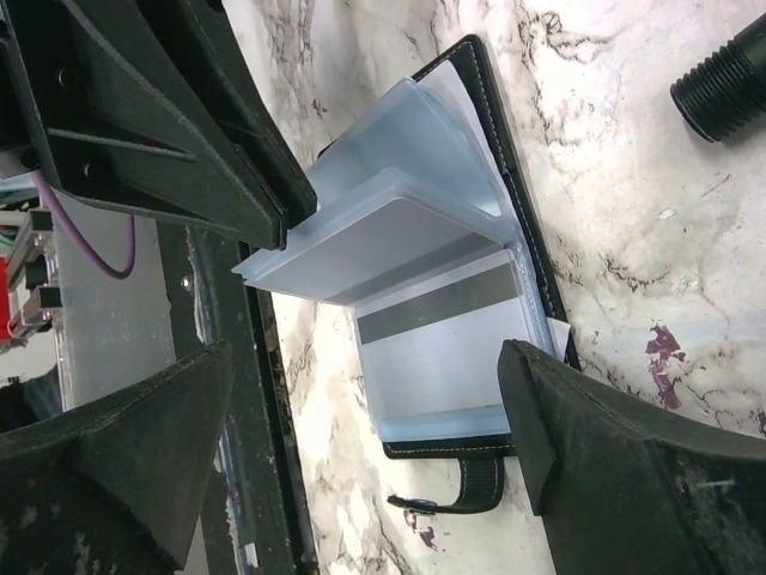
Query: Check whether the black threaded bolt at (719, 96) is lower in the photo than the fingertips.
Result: No
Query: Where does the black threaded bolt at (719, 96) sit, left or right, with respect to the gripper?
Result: Right
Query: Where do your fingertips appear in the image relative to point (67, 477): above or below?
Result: Above
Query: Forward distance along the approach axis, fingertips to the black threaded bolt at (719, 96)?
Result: 0.028 metres
